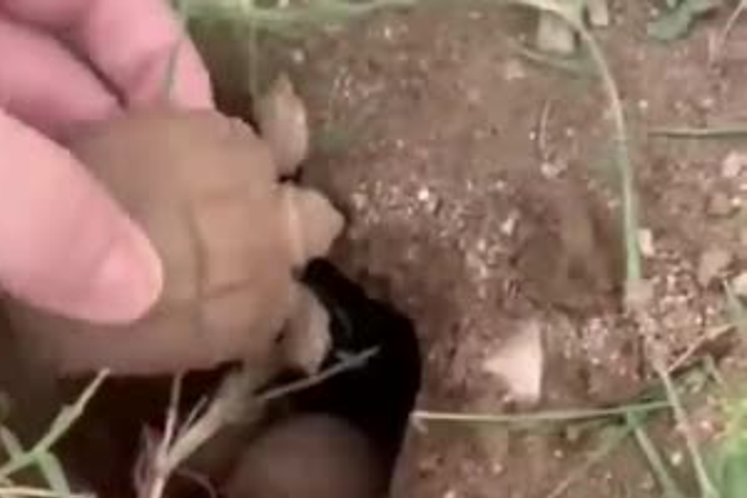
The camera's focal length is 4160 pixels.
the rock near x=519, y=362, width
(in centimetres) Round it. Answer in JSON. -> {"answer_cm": 1}
